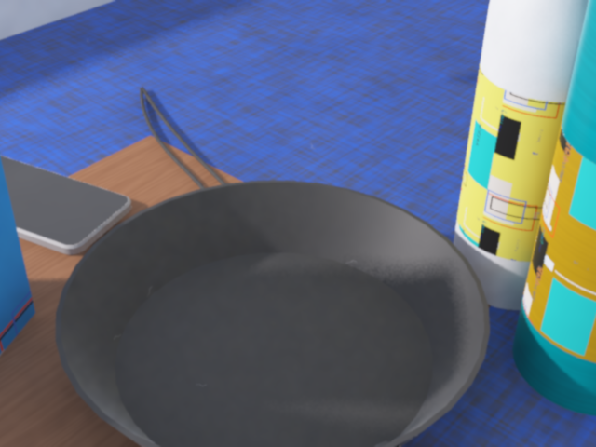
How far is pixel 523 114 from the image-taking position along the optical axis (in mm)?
471

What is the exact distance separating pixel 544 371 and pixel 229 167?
30.6cm

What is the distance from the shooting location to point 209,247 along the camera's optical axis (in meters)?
0.57

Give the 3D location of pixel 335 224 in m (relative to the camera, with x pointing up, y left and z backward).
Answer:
(-0.001, -0.025, -0.577)

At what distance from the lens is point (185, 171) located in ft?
2.19

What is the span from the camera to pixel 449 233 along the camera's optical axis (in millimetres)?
615

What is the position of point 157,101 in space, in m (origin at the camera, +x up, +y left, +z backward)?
(0.108, 0.124, -0.768)

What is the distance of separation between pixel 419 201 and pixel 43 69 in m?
0.39

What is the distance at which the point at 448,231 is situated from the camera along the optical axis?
61.7 cm

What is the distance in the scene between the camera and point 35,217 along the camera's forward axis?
60.7 cm

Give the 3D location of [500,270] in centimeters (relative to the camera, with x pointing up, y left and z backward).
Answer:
(-2.9, -12.6, -53.5)

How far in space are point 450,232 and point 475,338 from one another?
0.514ft

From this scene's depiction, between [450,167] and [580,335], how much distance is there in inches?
10.16

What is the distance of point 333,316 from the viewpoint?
0.54 meters

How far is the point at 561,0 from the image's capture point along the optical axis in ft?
1.43

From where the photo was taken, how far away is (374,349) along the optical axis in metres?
0.51

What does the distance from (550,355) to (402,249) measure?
0.12m
